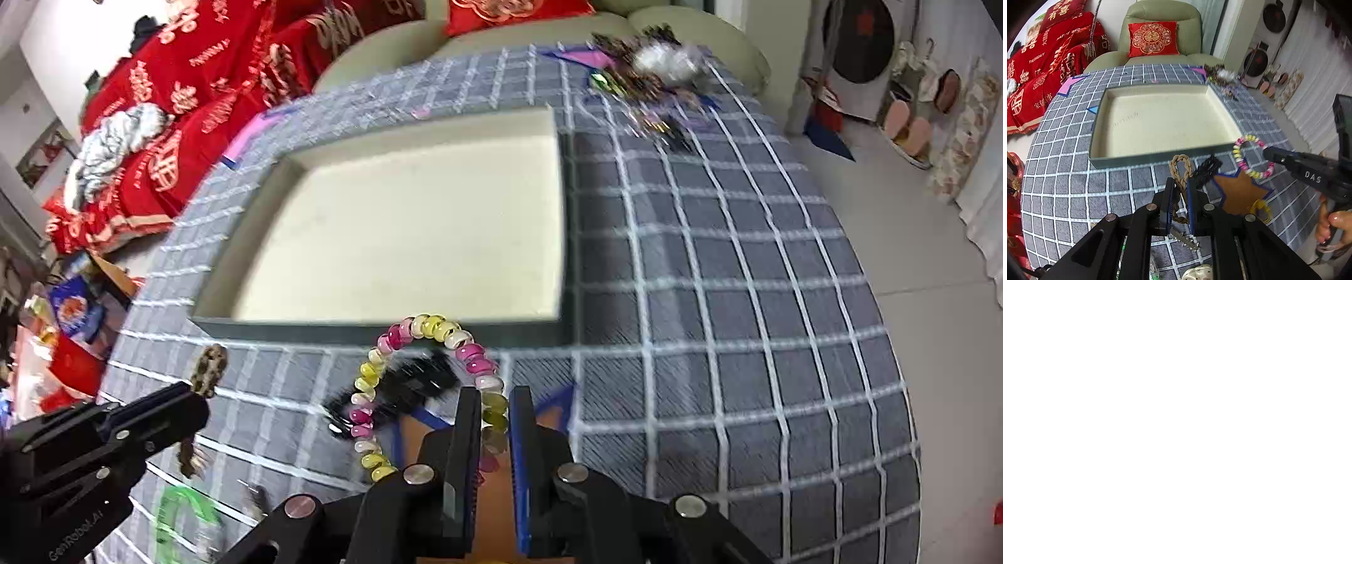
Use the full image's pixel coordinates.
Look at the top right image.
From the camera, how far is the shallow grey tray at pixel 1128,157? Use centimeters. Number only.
18.7
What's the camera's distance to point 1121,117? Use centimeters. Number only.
26.8
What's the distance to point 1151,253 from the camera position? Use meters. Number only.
0.141
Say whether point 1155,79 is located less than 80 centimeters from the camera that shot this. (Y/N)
Y
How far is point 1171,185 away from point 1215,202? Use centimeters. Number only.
13.3
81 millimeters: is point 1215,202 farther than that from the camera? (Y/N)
Y
